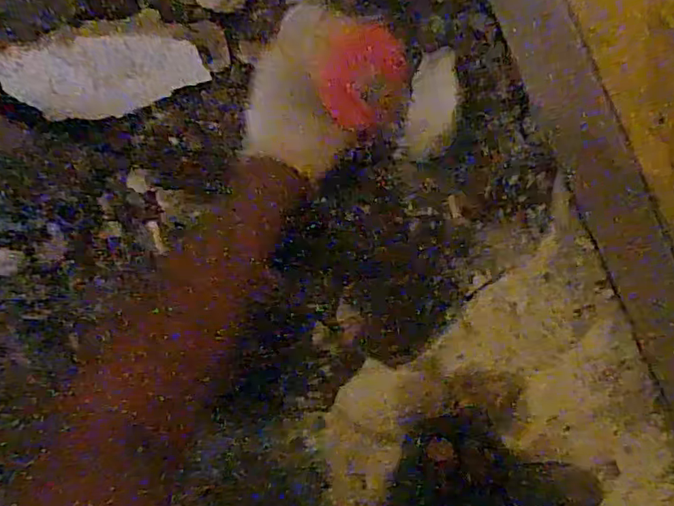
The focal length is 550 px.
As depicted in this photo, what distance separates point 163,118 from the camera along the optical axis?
52.9cm

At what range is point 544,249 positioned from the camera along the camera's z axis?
0.529m

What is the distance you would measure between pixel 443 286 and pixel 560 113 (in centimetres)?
19.9

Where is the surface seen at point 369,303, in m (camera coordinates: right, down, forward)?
(0.033, 0.050, 0.535)

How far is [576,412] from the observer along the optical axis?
52.4 cm

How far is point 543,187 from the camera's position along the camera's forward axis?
0.529 meters

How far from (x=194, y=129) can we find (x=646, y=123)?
1.373ft

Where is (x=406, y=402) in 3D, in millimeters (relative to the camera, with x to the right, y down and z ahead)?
(68, 143, 516)

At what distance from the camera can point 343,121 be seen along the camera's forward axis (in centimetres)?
53.7

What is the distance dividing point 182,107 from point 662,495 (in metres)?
0.592

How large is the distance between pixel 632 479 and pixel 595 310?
169mm

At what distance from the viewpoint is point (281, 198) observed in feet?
1.757

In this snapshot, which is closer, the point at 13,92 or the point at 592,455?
the point at 13,92

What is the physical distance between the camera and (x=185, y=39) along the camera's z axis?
1.672ft

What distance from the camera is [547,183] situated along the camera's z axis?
1.734 ft

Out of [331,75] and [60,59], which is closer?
[60,59]

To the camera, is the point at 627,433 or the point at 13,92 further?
the point at 627,433

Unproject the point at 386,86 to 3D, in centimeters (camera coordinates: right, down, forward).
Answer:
(5.0, -16.1, 53.6)

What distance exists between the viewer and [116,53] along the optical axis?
1.610 feet

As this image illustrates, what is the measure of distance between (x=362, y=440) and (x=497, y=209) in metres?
0.261

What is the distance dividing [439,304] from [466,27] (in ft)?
0.877
